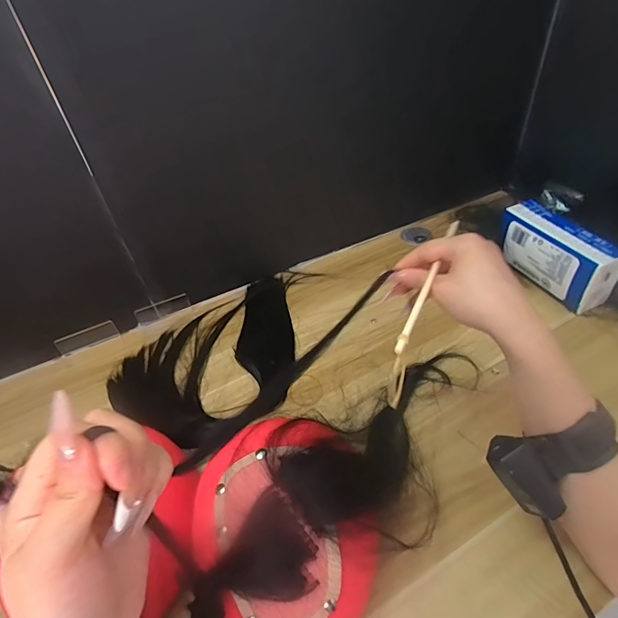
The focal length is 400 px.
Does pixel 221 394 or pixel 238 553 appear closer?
pixel 238 553

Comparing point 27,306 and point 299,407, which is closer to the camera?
point 299,407

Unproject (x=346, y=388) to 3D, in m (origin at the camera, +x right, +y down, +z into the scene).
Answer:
(0.049, 0.104, 0.516)

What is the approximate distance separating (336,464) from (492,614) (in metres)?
0.188

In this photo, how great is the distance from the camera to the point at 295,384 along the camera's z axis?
0.526 metres

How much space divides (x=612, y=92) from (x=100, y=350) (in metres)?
0.854

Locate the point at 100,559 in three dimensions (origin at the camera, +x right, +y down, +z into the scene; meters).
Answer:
(-0.095, 0.116, 0.180)

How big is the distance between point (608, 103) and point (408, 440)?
23.79 inches

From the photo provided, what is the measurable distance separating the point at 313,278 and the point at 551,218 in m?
0.382

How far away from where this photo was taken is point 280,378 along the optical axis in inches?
21.04

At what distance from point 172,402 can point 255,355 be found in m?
0.123

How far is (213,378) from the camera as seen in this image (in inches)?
21.58

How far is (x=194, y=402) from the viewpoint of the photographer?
20.49 inches

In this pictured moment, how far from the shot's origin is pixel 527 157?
2.866ft

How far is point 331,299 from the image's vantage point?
666 millimetres

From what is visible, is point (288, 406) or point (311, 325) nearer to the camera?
point (288, 406)

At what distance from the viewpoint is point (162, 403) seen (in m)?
0.524

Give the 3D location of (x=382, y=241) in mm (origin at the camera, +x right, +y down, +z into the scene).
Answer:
(140, -125, 769)

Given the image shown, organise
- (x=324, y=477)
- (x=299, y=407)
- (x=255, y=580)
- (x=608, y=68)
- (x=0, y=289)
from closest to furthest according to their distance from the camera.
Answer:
(x=255, y=580)
(x=324, y=477)
(x=299, y=407)
(x=0, y=289)
(x=608, y=68)

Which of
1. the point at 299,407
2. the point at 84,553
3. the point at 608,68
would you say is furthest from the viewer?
the point at 608,68

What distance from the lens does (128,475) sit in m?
0.185

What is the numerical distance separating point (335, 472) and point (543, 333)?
0.709ft

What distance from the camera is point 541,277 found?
612 mm
